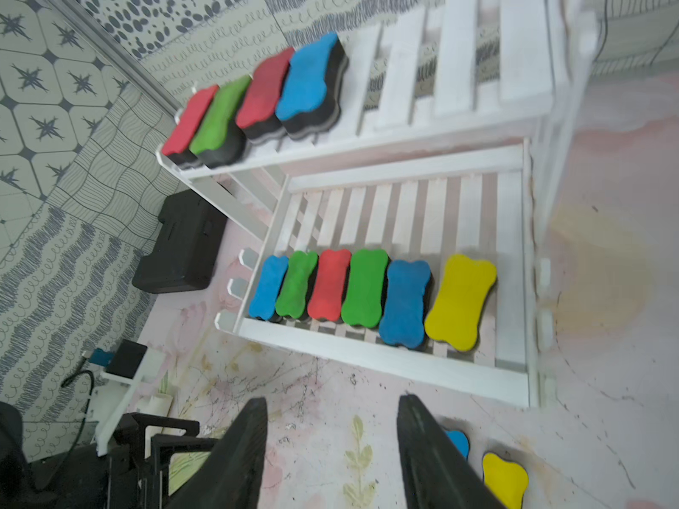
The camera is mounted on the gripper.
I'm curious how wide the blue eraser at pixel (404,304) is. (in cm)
approximately 3.3 centimeters
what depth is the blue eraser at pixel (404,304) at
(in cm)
approximately 24.2 centimeters
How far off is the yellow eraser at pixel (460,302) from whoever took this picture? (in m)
approximately 0.224 meters
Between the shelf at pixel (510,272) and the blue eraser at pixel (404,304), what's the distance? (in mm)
approximately 89 millimeters
